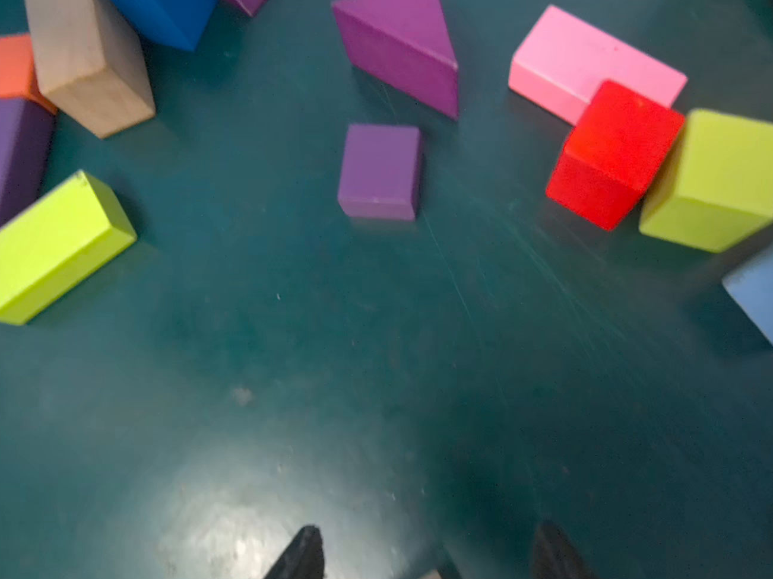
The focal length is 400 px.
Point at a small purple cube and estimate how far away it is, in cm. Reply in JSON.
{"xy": [381, 148], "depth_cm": 15.8}
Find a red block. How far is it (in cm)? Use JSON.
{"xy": [623, 136], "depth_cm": 13.4}
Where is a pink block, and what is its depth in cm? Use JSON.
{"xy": [567, 57], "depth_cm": 15.8}
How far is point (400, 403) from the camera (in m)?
0.152
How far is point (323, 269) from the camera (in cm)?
16.6
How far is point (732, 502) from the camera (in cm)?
13.6
